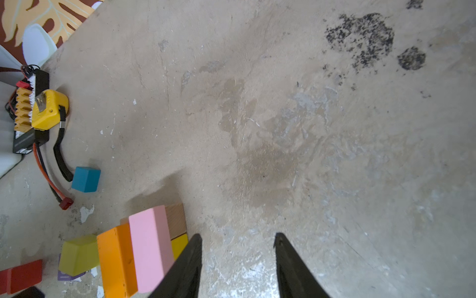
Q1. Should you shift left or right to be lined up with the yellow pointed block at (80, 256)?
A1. left

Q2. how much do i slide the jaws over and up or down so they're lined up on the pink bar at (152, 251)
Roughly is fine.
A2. 70 mm left, 48 mm down

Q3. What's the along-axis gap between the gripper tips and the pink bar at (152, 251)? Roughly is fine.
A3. 28 mm

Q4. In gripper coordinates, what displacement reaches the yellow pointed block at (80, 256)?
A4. 179 mm left, 102 mm down, 60 mm forward

